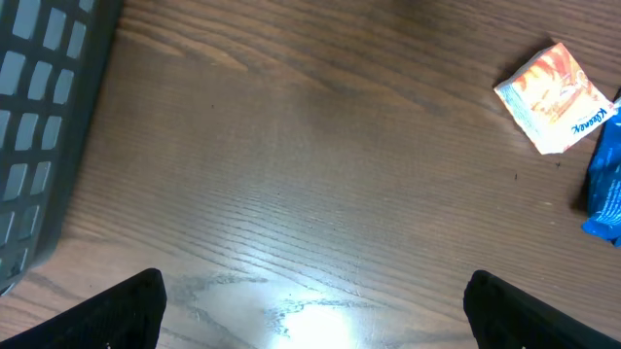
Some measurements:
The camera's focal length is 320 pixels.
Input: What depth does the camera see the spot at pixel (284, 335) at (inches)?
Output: 11.9
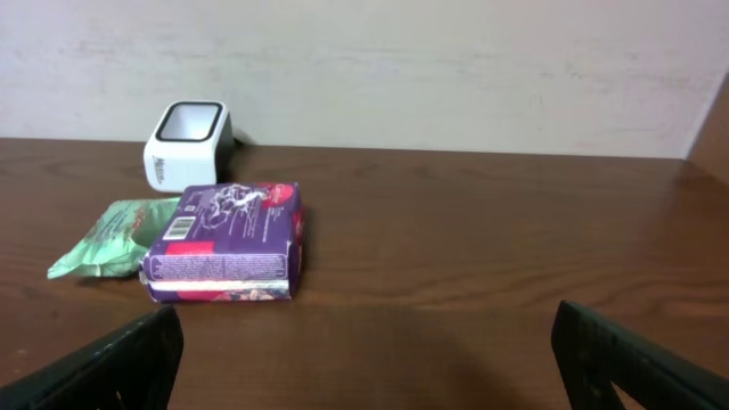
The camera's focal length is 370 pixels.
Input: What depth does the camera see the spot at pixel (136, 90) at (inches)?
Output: 22.3
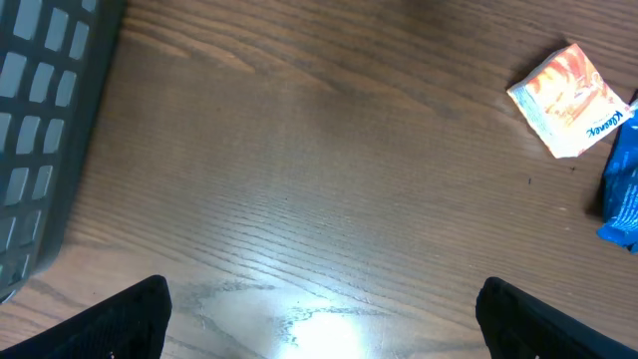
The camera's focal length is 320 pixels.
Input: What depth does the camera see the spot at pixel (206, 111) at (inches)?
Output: 11.3
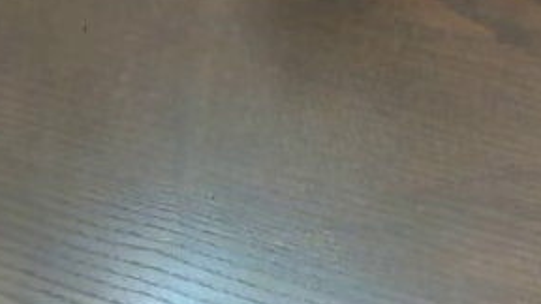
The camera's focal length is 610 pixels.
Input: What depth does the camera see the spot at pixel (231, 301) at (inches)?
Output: 11.6
